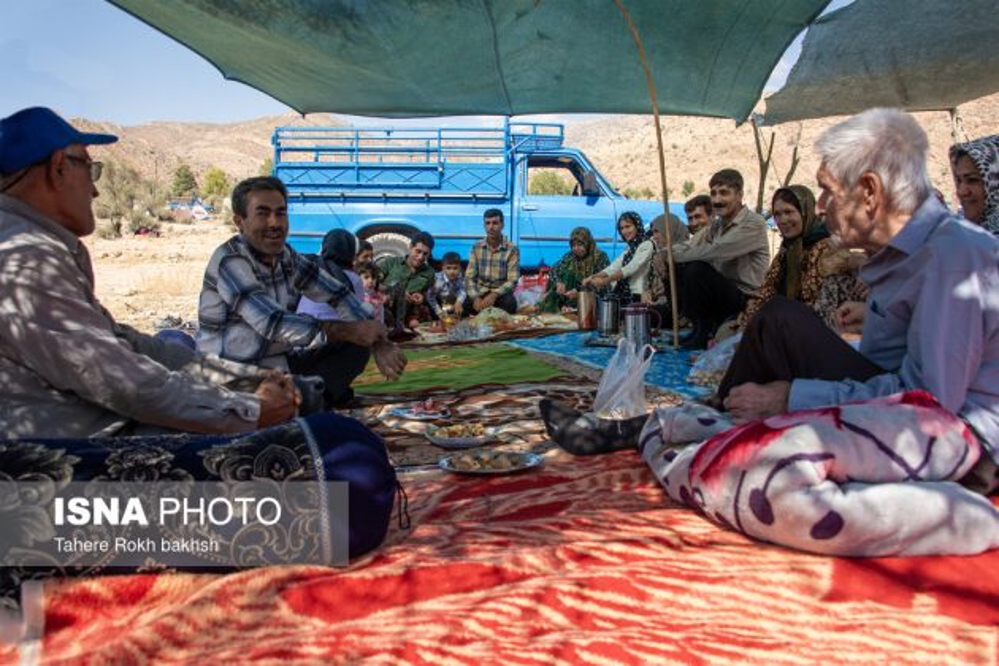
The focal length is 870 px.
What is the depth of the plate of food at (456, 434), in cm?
357.8
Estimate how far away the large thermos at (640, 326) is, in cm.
547.7
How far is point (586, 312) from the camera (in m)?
7.582
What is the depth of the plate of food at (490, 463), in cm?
305.9
